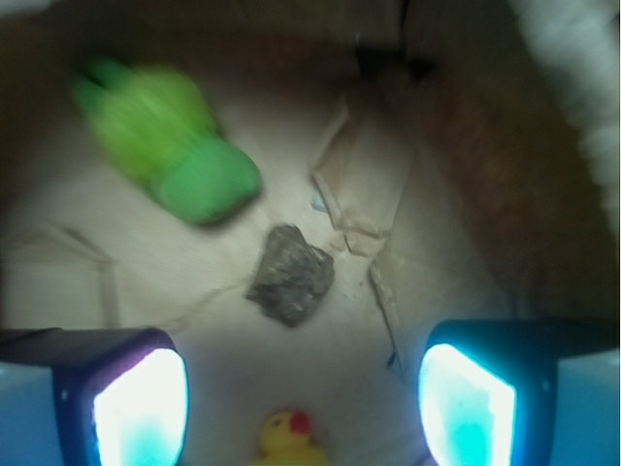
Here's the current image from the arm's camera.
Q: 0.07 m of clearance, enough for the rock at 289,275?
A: Yes
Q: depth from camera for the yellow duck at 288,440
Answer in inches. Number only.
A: 4.7
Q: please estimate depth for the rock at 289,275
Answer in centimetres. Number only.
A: 12.9
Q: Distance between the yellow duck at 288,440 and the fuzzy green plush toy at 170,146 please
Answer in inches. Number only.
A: 4.6
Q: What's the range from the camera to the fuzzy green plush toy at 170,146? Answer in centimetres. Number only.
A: 10.9
